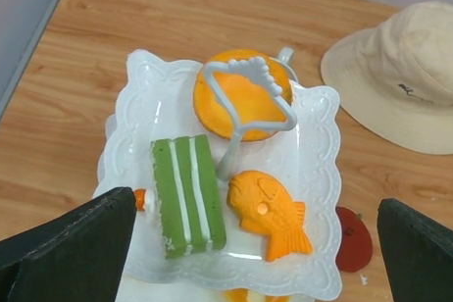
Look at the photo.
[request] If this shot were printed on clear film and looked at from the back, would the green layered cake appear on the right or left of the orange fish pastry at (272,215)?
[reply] right
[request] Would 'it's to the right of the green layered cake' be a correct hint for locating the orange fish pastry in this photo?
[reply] yes
